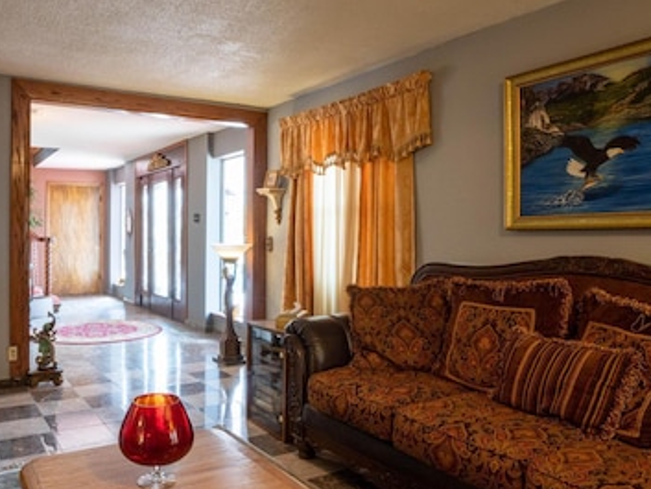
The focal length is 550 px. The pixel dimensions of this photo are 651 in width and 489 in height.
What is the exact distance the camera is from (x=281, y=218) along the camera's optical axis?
515 centimetres

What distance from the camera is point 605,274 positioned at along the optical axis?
108 inches

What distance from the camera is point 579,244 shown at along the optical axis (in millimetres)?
2952

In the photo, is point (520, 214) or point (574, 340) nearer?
point (574, 340)

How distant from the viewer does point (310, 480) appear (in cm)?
275

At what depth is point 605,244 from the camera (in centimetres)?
285

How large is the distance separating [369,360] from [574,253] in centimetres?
118

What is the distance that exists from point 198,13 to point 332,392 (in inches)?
85.1

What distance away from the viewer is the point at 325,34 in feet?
11.1

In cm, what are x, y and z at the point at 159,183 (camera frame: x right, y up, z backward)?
(-248, 90, -797)

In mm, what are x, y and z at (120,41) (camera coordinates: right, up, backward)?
(-1310, 1290, -3394)

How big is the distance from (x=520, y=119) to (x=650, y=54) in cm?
67

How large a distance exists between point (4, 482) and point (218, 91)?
334cm

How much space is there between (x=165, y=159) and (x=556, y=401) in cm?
643

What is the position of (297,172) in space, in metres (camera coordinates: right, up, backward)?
(-0.26, 0.63, -4.80)

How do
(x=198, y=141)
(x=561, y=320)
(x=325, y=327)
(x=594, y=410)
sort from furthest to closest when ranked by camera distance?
(x=198, y=141) → (x=325, y=327) → (x=561, y=320) → (x=594, y=410)

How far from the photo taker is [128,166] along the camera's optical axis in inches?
363

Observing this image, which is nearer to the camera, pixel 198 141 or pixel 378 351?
pixel 378 351

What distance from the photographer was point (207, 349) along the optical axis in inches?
226

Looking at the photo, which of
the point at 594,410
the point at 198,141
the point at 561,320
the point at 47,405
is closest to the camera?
the point at 594,410

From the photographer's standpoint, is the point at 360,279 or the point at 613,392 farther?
the point at 360,279

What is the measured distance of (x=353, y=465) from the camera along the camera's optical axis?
264 cm

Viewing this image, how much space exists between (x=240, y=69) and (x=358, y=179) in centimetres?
120
